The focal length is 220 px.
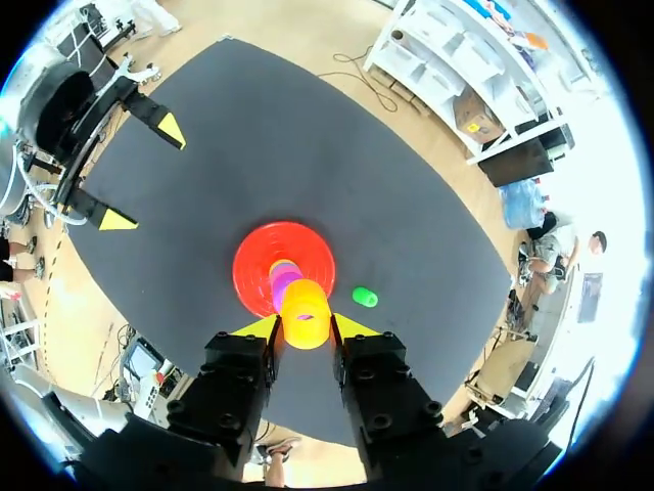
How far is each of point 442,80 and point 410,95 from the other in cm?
32.1

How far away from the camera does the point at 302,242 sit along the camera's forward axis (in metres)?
0.35

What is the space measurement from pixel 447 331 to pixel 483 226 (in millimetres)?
1378

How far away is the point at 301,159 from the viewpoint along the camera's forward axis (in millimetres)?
378

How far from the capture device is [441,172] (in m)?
1.27

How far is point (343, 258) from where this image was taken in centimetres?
38.4

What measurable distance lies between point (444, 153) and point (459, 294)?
1284 mm

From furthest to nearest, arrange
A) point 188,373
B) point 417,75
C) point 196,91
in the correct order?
point 417,75
point 196,91
point 188,373

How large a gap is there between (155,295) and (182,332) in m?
0.09

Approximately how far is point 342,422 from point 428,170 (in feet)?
2.06

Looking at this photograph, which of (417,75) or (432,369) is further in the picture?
(417,75)

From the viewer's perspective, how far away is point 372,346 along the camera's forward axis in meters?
0.08

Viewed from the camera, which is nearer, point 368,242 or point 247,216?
point 247,216

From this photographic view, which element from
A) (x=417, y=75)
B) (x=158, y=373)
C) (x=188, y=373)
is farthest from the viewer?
(x=417, y=75)

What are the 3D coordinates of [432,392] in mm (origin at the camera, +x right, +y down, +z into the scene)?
(328, 425, 419)

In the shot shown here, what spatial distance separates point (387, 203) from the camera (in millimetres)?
404

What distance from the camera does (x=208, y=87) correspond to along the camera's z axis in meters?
0.35

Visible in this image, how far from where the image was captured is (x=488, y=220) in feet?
4.37

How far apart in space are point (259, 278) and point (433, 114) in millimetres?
1751

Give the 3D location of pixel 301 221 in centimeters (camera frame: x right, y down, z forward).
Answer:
(-2.1, -3.0, 37.3)

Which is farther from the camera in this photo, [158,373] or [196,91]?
[158,373]

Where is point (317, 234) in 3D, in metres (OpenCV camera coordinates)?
(0.005, -0.007, 0.354)

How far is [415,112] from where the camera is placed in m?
1.27
